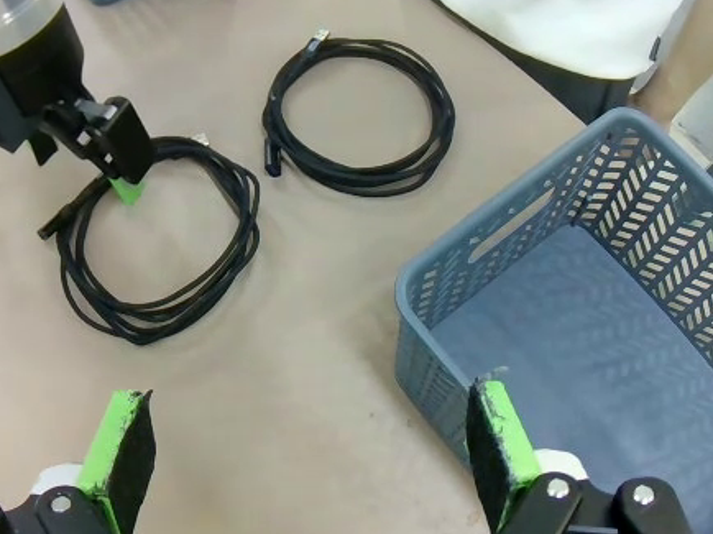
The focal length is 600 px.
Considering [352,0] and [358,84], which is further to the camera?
[352,0]

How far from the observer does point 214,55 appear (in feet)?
1.756

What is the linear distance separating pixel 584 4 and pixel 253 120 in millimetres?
324

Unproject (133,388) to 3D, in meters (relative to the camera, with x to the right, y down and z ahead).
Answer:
(-0.154, 0.087, 0.391)

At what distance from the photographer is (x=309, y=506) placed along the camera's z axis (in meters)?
0.363

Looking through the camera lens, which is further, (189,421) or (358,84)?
(358,84)

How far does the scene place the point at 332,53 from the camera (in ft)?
1.739

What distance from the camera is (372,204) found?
0.467 meters

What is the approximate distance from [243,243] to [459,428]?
0.657 feet

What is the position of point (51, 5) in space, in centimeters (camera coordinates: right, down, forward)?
(-15.9, -13.7, 26.2)

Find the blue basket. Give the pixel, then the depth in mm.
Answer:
[500,220], 347 mm

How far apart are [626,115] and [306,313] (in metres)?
0.260

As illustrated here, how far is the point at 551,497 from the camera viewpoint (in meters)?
0.094

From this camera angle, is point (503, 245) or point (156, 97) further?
point (156, 97)

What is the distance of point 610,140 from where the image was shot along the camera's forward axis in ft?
1.226

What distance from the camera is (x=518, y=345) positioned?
1.365 feet

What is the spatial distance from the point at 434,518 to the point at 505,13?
1.459ft

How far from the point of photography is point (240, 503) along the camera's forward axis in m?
0.361
